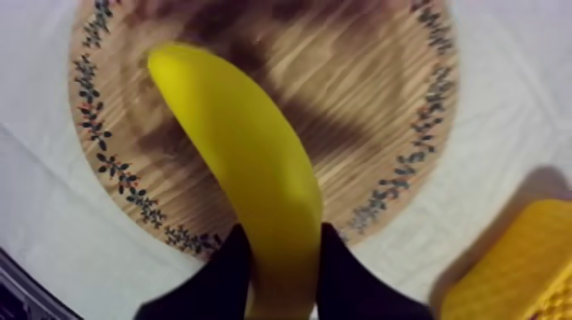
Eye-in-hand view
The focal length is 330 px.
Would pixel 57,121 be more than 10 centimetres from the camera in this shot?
yes
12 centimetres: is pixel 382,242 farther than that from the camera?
yes
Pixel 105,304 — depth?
27.0 centimetres
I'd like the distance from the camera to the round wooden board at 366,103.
24.0 centimetres
